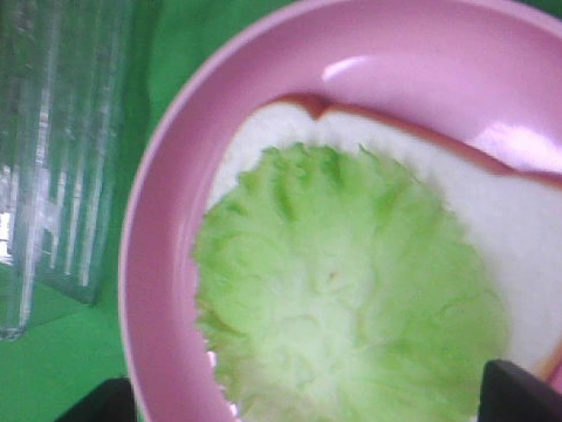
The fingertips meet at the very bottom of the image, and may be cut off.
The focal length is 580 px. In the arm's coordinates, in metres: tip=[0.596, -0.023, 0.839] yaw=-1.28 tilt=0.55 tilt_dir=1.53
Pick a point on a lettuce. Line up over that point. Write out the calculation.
Lettuce: at (351, 319)
Spot straight below the gripper: (405, 324)
Error right in the picture ≈ -0.018 m
Error up in the picture ≈ -0.001 m
Picture right, in the arm's axes = (cos(yaw), sin(yaw)) = (cos(-1.28), sin(-1.28)) = (0.287, -0.958)
Picture up, in the arm's axes = (-sin(yaw), cos(yaw)) = (0.958, 0.287)
Move = error right × picture right + error up × picture up = -0.018 × (0.287, -0.958) + (-0.001) × (0.958, 0.287) = (-0.006, 0.017) m
New position = tip + move = (0.596, -0.023) + (-0.006, 0.017) = (0.590, -0.006) m
Distance to move = √((-0.006)² + 0.017²) = 0.018 m
Lined up before the move (within 0.02 m)? 0.018 < 0.02, so yes
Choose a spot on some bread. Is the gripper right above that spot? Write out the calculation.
Bread: at (547, 237)
Spot straight below the gripper: (405, 324)
Error right in the picture ≈ 0.036 m
Error up in the picture ≈ 0.030 m
Picture right, in the arm's axes = (cos(yaw), sin(yaw)) = (cos(-1.28), sin(-1.28)) = (0.287, -0.958)
Picture up, in the arm's axes = (-sin(yaw), cos(yaw)) = (0.958, 0.287)
Move = error right × picture right + error up × picture up = 0.036 × (0.287, -0.958) + 0.030 × (0.958, 0.287) = (0.039, -0.026) m
New position = tip + move = (0.596, -0.023) + (0.039, -0.026) = (0.635, -0.049) m
Distance to move = √(0.039² + (-0.026)²) = 0.047 m
Lined up (within 0.02 m)? 0.047 ≥ 0.02, so no
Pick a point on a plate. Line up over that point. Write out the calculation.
Plate: at (495, 75)
Spot straight below the gripper: (405, 324)
Error right in the picture ≈ 0.017 m
Error up in the picture ≈ 0.074 m
Picture right, in the arm's axes = (cos(yaw), sin(yaw)) = (cos(-1.28), sin(-1.28)) = (0.287, -0.958)
Picture up, in the arm's axes = (-sin(yaw), cos(yaw)) = (0.958, 0.287)
Move = error right × picture right + error up × picture up = 0.017 × (0.287, -0.958) + 0.074 × (0.958, 0.287) = (0.076, 0.005) m
New position = tip + move = (0.596, -0.023) + (0.076, 0.005) = (0.672, -0.018) m
Distance to move = √(0.076² + 0.005²) = 0.076 m
Lined up before the move (within 0.02 m)? 0.076 ≥ 0.02, so no
